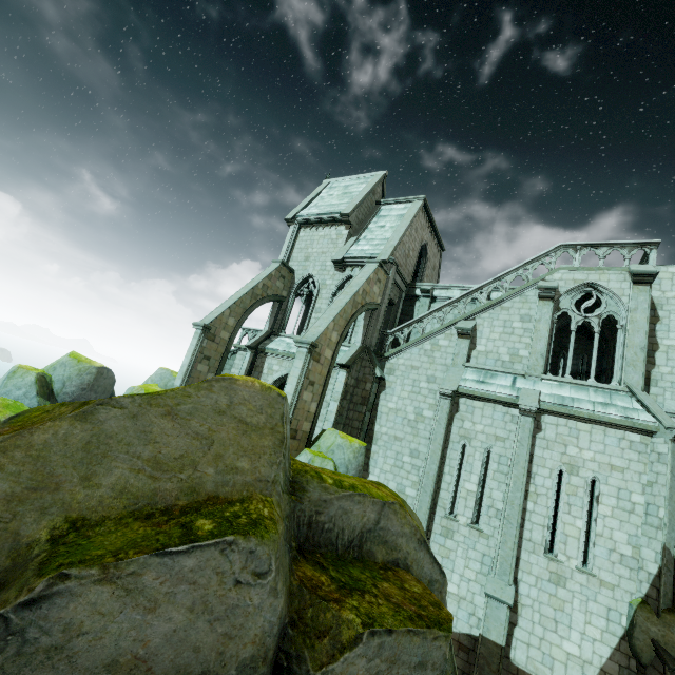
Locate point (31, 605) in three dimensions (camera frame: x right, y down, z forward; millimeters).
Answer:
(-2796, 2450, 3080)

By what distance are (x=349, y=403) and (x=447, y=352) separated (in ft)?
18.3

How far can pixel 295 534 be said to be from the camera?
5852mm

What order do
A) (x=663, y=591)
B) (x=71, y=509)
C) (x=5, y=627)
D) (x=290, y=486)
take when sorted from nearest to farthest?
1. (x=5, y=627)
2. (x=71, y=509)
3. (x=290, y=486)
4. (x=663, y=591)

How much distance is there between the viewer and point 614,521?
11250 mm

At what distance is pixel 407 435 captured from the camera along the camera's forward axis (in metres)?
16.4

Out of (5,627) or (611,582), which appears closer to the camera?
(5,627)

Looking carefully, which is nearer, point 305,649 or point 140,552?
point 140,552

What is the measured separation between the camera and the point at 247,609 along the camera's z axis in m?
3.89

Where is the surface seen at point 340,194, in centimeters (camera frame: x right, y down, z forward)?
(19, -1052, 2484)

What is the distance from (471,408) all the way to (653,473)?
590 cm

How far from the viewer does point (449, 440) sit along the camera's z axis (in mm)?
14500

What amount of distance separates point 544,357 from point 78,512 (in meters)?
15.8

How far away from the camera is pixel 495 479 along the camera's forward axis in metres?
13.2

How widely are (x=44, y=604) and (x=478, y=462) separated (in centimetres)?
1377

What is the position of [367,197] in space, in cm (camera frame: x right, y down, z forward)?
(208, -968, 2338)

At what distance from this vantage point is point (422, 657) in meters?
4.79

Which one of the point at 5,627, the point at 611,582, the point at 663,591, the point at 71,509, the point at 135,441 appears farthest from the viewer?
the point at 611,582

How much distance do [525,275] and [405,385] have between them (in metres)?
7.84

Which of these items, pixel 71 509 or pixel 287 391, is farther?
pixel 287 391

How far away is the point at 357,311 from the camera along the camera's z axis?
1662 centimetres

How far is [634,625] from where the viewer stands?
1001 centimetres

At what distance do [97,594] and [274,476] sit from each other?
258 cm
